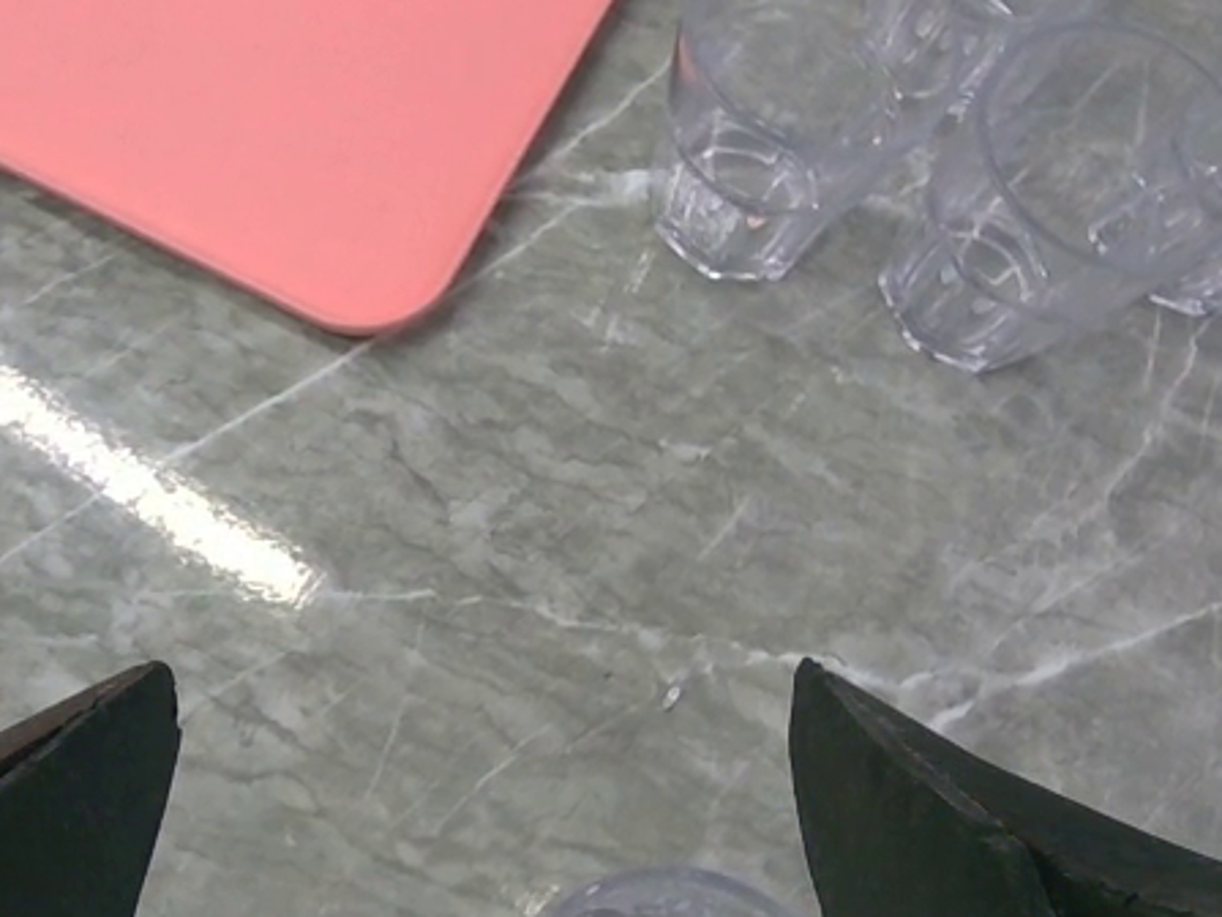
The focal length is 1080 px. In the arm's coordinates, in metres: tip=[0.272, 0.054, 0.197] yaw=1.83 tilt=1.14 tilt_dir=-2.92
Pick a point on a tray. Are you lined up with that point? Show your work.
Tray: at (304, 99)
Where the gripper would land if lowered vertically: (451, 781)
Gap right in the picture ≈ -0.059 m
Gap up in the picture ≈ 0.237 m
Picture right, in the arm's axes = (cos(yaw), sin(yaw)) = (cos(1.83), sin(1.83)) = (-0.256, 0.967)
Picture up, in the arm's axes = (-sin(yaw), cos(yaw)) = (-0.967, -0.256)
Move = gap right × picture right + gap up × picture up = -0.059 × (-0.256, 0.967) + 0.237 × (-0.967, -0.256) = (-0.214, -0.118) m
Goal = tip + move = (0.272, 0.054) + (-0.214, -0.118) = (0.058, -0.064) m
Length of the move = √((-0.214)² + (-0.118)²) = 0.244 m
Lined up (within 0.02 m)? 0.244 ≥ 0.02, so no
